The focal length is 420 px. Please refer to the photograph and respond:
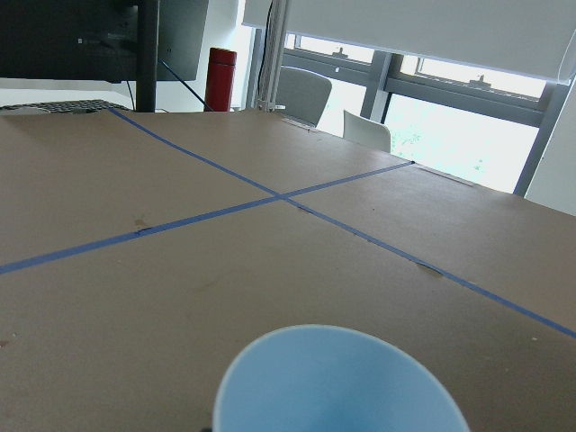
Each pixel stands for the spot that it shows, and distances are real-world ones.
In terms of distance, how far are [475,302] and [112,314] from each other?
28.9 cm

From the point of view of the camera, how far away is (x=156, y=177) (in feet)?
1.619

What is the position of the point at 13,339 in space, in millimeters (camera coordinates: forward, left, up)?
(229, 152, -69)

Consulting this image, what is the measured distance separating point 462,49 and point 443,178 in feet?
3.773

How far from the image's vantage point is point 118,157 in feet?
1.763

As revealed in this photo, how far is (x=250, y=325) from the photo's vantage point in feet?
0.908

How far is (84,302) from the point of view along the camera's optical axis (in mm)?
268

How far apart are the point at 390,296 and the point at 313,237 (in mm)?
108

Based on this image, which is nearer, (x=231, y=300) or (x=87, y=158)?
(x=231, y=300)

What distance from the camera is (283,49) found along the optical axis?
96.0 centimetres

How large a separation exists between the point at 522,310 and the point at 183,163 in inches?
16.84

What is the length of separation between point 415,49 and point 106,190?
1.606m

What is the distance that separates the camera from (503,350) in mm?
300

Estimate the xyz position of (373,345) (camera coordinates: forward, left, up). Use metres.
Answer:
(0.180, -0.037, -0.057)

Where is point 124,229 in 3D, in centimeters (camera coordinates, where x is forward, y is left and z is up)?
(36.6, 14.4, -1.4)

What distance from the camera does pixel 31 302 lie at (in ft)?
0.851

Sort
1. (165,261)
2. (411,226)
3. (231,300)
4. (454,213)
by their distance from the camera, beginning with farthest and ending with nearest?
(454,213) > (411,226) > (165,261) > (231,300)

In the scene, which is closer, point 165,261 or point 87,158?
point 165,261

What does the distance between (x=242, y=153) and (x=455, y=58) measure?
1.343m

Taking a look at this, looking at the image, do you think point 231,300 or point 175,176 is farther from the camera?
point 175,176

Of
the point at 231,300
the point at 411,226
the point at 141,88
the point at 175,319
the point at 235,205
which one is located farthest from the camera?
the point at 141,88

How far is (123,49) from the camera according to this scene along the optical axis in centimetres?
81.4

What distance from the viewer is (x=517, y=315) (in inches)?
13.75
